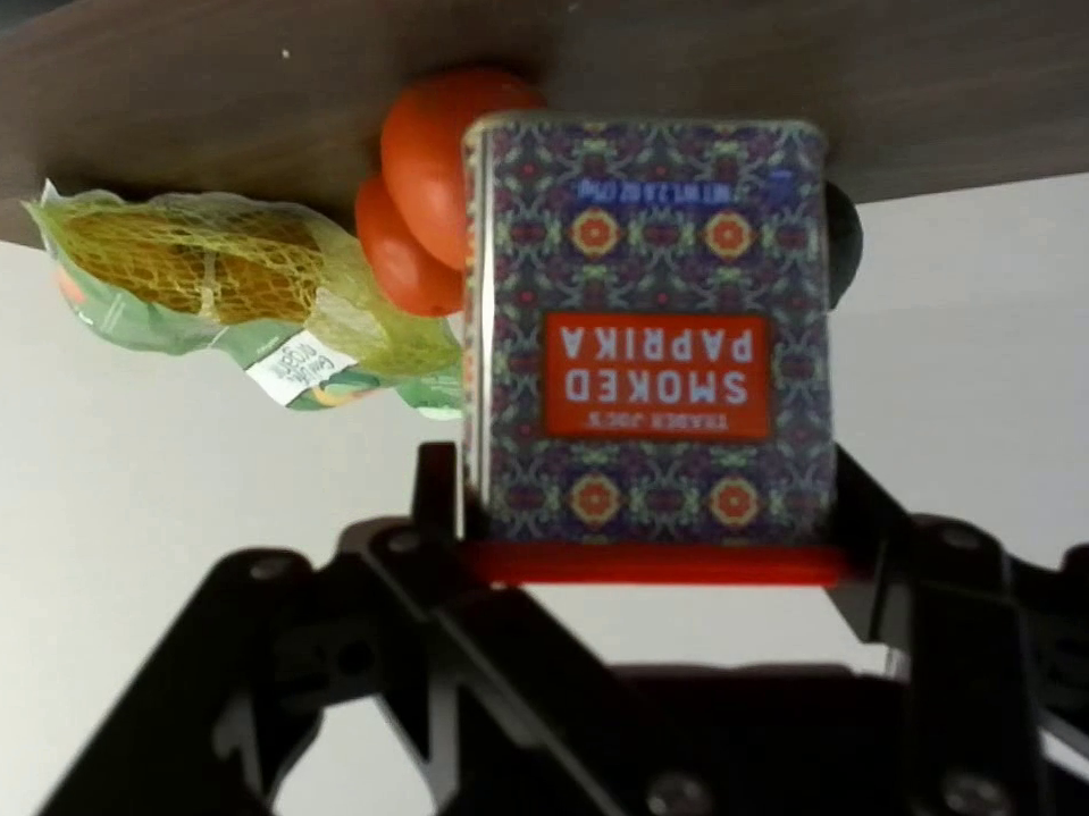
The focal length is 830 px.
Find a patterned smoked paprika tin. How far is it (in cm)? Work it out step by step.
Pixel: (648, 418)
Opposite edges: (648, 120), (648, 544)
Span in pixels = 544 − 120 = 424 px
True span ≈ 7.1 cm
Depth = focal length × true span / span in pixels = 830 × 7.1 / 424 = 13.9 cm
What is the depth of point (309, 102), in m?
0.267
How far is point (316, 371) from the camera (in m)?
0.402
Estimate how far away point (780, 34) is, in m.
0.231
